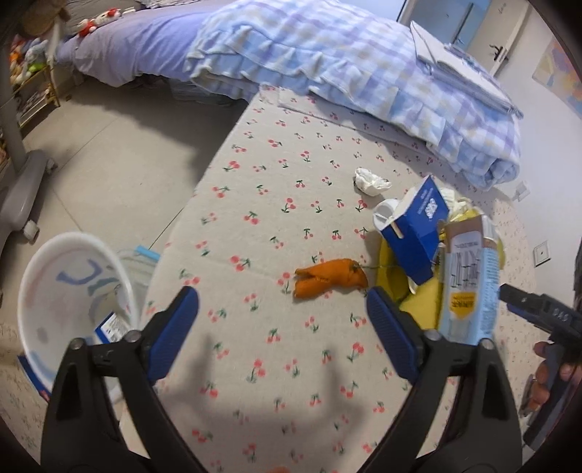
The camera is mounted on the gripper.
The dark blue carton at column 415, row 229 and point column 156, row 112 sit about 0.937 meters from each other.
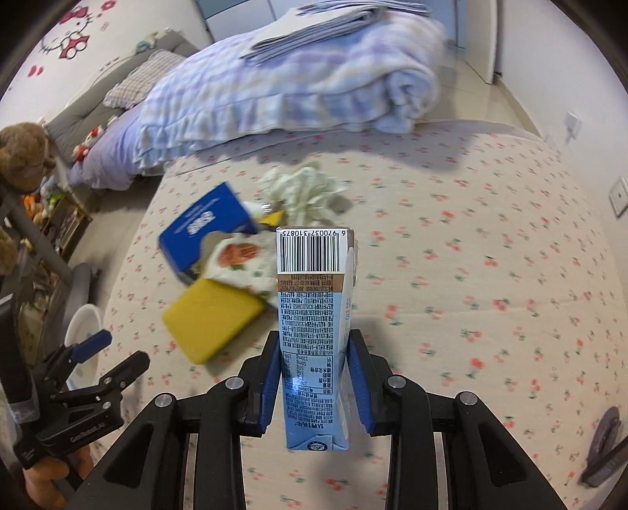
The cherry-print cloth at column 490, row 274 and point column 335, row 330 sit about 0.188 meters from each other.
